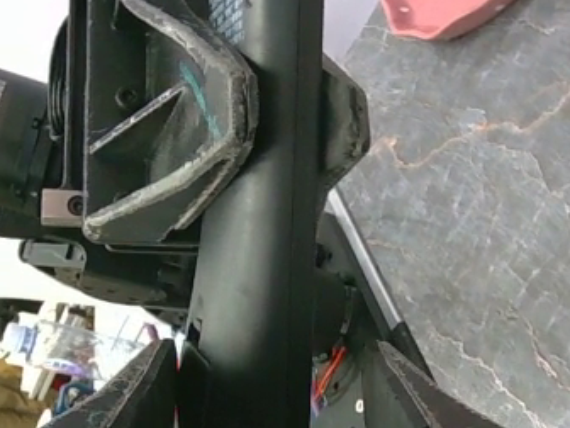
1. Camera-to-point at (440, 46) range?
497 mm
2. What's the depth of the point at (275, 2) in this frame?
125 mm
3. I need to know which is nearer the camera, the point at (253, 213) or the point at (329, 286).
The point at (253, 213)
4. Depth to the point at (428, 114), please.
482 mm
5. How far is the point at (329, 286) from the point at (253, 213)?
338 mm
